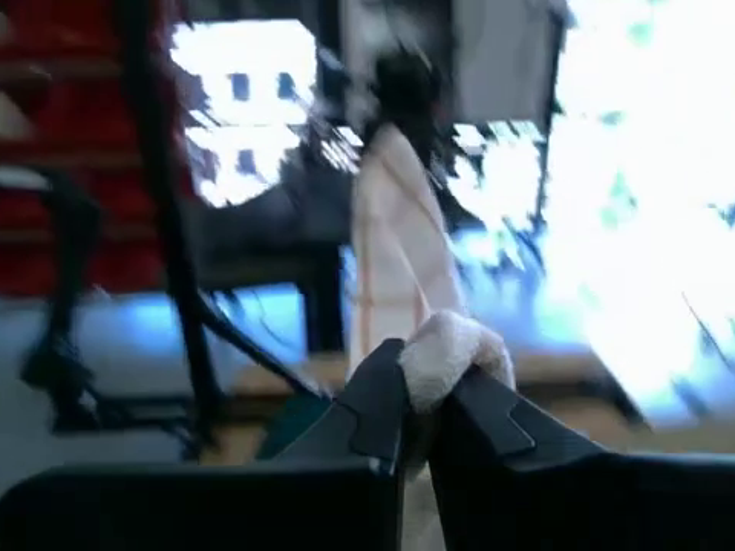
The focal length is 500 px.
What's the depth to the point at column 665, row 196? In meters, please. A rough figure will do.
About 3.4 meters.
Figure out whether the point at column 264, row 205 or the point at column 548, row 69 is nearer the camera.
The point at column 264, row 205.
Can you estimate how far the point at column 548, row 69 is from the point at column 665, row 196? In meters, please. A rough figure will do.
About 1.3 meters.
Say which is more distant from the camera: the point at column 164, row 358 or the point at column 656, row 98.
The point at column 656, row 98.
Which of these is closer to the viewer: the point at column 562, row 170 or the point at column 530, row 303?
The point at column 530, row 303.
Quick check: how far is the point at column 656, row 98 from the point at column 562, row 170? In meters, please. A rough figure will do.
About 0.7 meters.
